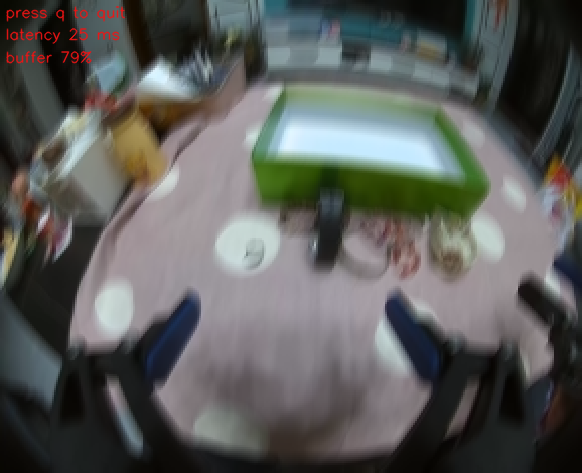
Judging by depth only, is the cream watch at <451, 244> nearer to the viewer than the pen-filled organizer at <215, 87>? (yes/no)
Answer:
yes
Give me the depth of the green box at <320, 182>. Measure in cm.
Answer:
approximately 22.4 centimetres
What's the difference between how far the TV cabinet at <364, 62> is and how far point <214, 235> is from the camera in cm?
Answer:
approximately 116.9 centimetres
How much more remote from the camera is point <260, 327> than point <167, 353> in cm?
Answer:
approximately 12.2 centimetres
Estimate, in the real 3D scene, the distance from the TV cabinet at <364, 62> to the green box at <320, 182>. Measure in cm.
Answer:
approximately 191.1 centimetres
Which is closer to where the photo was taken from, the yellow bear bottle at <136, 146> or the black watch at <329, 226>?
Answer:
the black watch
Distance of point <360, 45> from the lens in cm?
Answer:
approximately 124.3 centimetres
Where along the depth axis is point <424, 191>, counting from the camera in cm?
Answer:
approximately 20.7 centimetres
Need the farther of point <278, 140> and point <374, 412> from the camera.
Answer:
point <278, 140>
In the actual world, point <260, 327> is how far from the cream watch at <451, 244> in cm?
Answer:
approximately 20.6 centimetres
